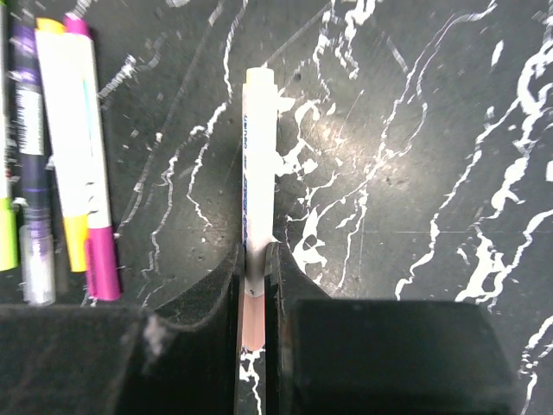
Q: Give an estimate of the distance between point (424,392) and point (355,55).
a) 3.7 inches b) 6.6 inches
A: b
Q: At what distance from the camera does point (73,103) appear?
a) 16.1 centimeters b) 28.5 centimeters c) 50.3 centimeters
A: a
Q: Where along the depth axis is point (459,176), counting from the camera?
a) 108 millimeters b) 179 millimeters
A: b
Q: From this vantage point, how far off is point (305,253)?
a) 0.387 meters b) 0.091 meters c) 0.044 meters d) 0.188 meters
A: d
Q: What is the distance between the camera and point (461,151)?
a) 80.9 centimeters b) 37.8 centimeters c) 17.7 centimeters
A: c
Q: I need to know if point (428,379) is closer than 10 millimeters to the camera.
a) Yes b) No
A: b
